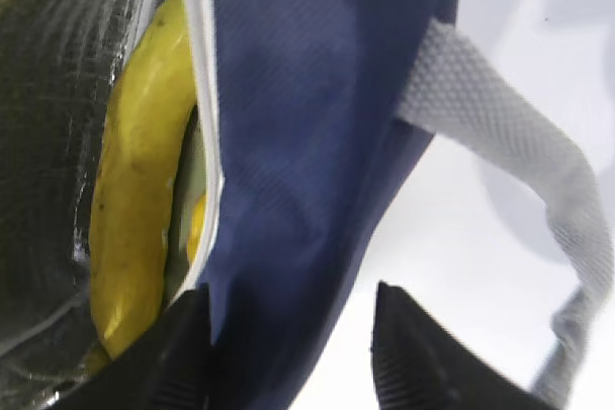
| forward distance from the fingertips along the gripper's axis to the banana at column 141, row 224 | 12.5 centimetres |
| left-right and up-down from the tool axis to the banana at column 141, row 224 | Left by 7.1 centimetres, down by 3.3 centimetres |
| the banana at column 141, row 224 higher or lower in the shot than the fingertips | Higher |
